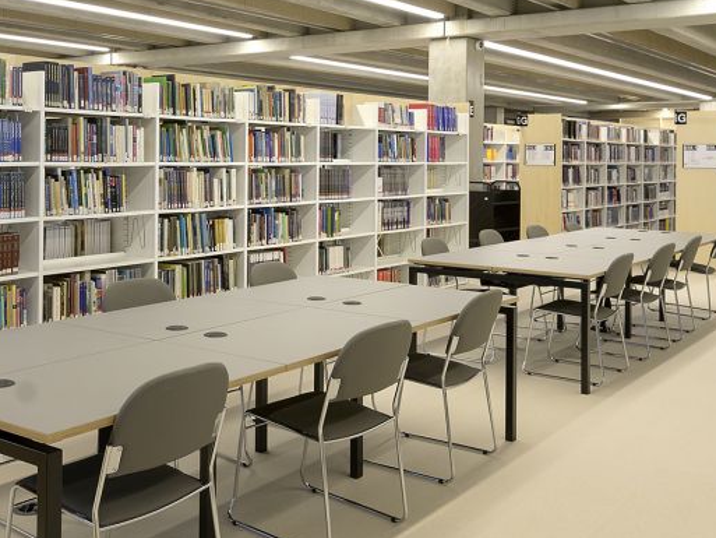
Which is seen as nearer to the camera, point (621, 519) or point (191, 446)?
point (191, 446)

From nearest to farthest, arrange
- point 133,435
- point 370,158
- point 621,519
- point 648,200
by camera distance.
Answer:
point 133,435 < point 621,519 < point 370,158 < point 648,200

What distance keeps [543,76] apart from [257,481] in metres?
15.0

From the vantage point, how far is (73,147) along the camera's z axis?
5.80 meters

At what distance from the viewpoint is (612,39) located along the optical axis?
13709mm

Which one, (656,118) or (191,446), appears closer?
(191,446)

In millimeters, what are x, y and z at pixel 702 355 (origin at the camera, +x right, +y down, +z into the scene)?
(2622, 651, 7366)

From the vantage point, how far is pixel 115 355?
11.2 feet

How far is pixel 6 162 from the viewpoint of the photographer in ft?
17.6

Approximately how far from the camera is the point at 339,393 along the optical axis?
3485mm

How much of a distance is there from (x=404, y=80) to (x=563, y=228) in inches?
305

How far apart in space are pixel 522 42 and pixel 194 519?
411 inches

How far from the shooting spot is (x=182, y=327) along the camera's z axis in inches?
157

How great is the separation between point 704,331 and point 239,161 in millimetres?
4360

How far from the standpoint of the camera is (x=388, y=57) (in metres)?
15.3

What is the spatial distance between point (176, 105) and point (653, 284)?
12.7 feet

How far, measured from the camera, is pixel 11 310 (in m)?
5.51

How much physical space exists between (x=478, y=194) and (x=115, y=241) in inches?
192

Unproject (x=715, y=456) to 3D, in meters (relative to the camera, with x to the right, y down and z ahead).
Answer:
(1.79, 0.94, 4.89)

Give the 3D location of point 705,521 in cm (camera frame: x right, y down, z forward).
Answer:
(142, 104, 401)

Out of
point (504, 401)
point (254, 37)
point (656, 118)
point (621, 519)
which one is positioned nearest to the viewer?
point (621, 519)

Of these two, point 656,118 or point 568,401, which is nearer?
point 568,401

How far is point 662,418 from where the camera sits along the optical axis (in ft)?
18.3
